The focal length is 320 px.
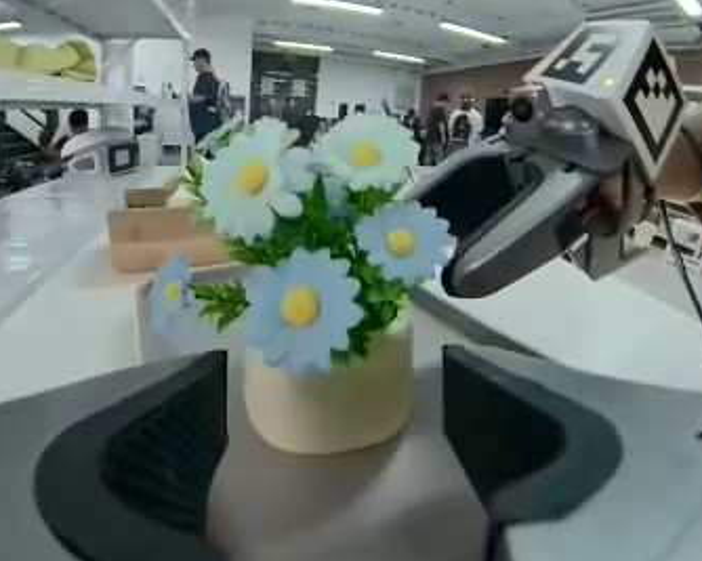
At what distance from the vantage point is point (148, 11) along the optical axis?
862 millimetres

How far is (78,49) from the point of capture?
1.530 ft

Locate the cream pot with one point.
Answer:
(324, 387)

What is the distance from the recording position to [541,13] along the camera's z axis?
277.0 centimetres

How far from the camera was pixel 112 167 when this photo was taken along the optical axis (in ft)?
4.172

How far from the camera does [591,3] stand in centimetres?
229.6

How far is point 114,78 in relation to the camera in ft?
4.558

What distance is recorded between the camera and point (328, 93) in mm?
4080
